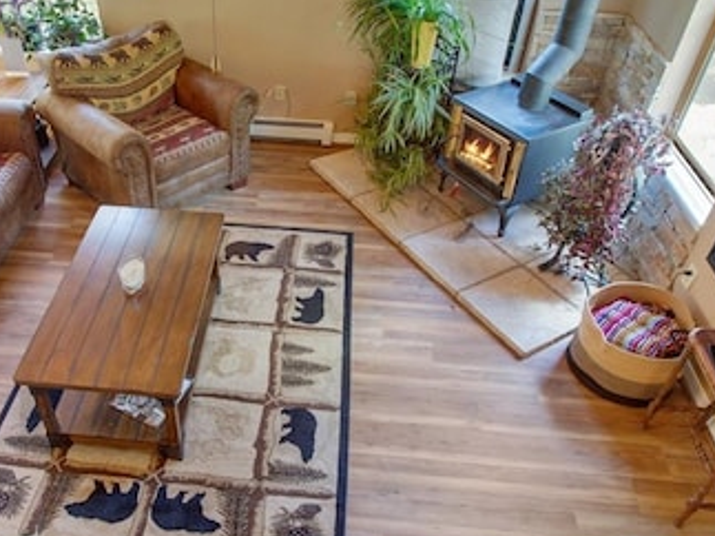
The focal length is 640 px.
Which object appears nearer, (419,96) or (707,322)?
(707,322)

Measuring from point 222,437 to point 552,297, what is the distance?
5.98 ft

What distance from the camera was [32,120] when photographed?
134 inches

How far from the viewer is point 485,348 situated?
3.14m

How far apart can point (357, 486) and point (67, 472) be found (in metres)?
1.14

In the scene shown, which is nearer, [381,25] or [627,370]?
[627,370]

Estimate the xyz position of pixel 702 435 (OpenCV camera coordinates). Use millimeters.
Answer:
(1423, 697, 2871)

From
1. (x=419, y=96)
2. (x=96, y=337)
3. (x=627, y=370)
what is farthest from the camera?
(x=419, y=96)

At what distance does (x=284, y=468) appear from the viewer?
252cm

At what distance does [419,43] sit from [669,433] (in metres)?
2.28

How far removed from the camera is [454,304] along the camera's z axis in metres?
3.36

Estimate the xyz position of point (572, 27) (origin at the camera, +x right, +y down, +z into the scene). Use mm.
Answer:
(1094, -1251, 3442)

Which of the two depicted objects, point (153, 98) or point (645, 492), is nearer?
point (645, 492)

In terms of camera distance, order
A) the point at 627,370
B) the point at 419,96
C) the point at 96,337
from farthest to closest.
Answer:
the point at 419,96 > the point at 627,370 > the point at 96,337

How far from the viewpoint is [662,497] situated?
2632 mm

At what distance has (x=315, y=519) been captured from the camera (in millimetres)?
2375

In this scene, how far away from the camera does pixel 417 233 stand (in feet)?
12.2

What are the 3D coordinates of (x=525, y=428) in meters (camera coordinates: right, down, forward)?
(0.69, 0.68, 2.81)

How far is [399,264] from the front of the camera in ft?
11.7

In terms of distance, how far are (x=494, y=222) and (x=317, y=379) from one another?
1579mm

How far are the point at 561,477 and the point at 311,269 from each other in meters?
1.56

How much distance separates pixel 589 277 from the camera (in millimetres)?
3453

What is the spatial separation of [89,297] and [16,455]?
27.4 inches
